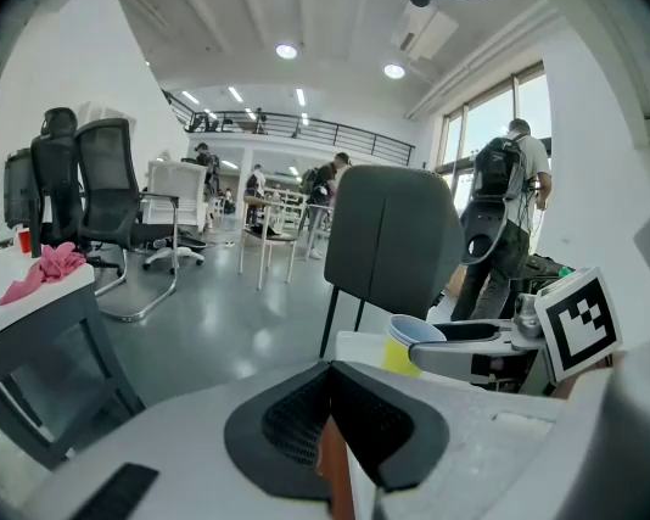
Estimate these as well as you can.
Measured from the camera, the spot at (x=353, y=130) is 4.90 metres away.
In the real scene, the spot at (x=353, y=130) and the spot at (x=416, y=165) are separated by 2.13 metres, point to point.
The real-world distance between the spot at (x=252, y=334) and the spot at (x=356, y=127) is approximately 6.09 metres.
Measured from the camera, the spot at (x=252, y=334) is 0.90 metres away.
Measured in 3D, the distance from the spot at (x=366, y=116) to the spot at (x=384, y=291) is 6.23 metres.
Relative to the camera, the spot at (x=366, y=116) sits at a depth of 4.75 metres.
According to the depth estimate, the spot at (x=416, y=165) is 4.67 metres from the camera.
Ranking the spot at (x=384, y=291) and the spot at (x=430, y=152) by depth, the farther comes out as the spot at (x=430, y=152).
